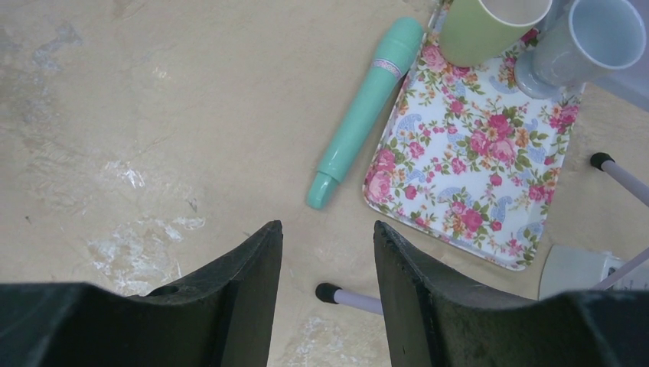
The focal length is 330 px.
Input: Assuming x increases rightward, does the green cup at column 485, row 23 have a larger x-coordinate than the image's centre pixel?
A: no
B: yes
Output: B
Input: If the mug at column 595, row 46 were nudged slightly to the left from the camera's view, would the mug at column 595, row 46 and the green cup at column 485, row 23 end up further apart or closer together?
A: closer together
B: further apart
Output: A
Input: Pushed sideways the long way to the frame's border, which border does the floral tray at column 463, row 173 hit, right or left?
A: left
B: right
Output: A
